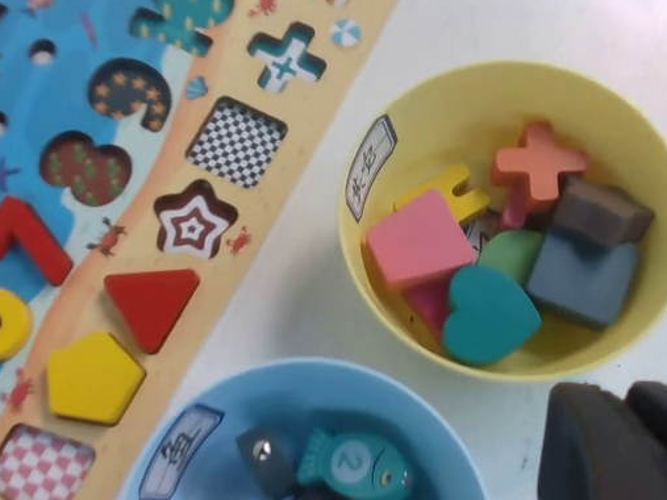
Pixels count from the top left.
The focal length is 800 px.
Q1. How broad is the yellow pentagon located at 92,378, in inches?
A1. 1.4

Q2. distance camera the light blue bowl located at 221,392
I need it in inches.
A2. 10.2

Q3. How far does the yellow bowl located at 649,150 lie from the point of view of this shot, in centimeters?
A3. 27.4

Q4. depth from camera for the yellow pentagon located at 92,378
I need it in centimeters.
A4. 29.9

